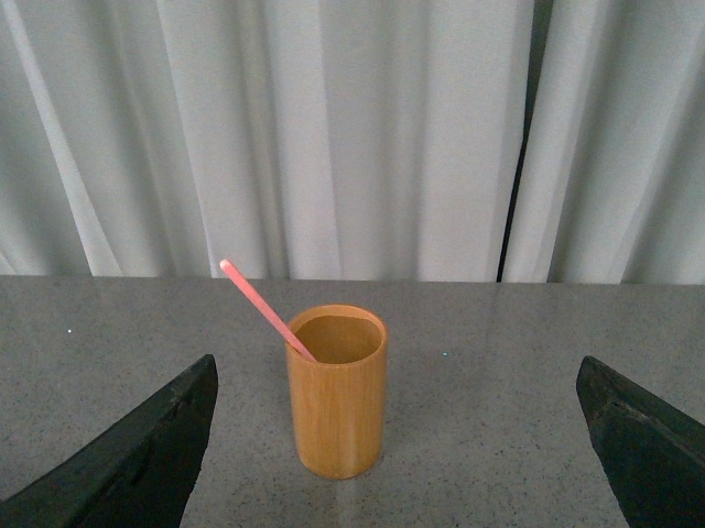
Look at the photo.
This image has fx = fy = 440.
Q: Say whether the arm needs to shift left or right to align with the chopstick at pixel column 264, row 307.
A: It's left for the chopstick at pixel column 264, row 307.
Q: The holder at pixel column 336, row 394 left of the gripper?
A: yes
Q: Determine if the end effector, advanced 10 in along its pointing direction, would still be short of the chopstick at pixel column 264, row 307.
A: no
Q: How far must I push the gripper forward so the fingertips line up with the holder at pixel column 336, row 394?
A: Approx. 15.6 cm.
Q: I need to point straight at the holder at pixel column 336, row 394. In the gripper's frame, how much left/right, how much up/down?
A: The in-plane displacement from the gripper axis to the holder at pixel column 336, row 394 amounts to 2.1 cm to the left and 17.0 cm down.
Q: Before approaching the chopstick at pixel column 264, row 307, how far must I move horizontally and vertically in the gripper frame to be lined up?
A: Move 6.9 cm to the left and 10.3 cm down.
